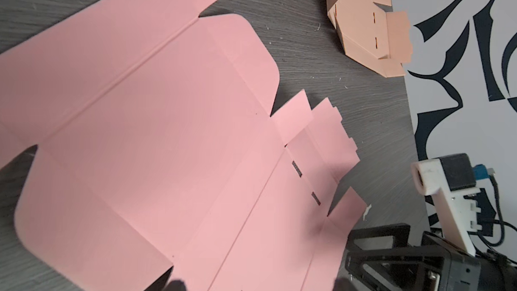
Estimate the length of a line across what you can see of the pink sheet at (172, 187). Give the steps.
True size ≈ 22.4 cm
Edges: (82, 287), (277, 71)
Size in pixels = √((277 - 82)² + (287 - 71)²) = 291 px
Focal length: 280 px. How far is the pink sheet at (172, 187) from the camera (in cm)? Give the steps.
Distance = focal length · true size / size in pixels = 280 · 22.4 / 291 = 21.6 cm
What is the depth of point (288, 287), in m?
0.266
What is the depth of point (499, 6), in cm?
54.2
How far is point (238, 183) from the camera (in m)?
0.238
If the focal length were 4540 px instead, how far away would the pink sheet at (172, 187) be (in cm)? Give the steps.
Distance = focal length · true size / size in pixels = 4540 · 22.4 / 291 = 349.5 cm
